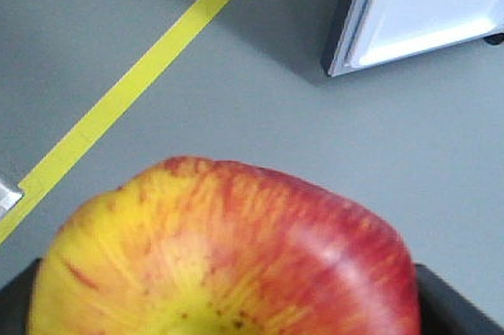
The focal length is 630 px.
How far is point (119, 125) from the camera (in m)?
1.213
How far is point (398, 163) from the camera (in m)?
1.189
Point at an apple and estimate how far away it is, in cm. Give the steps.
Pixel: (224, 320)
Edges: (28, 317), (417, 317)
Size in the image = 417 − 28 = 389 px
Real size ≈ 6.1 cm
Distance = focal length × real size ÷ size in the image = 630 × 6.1 ÷ 389 = 9.9 cm
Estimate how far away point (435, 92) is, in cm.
125.5
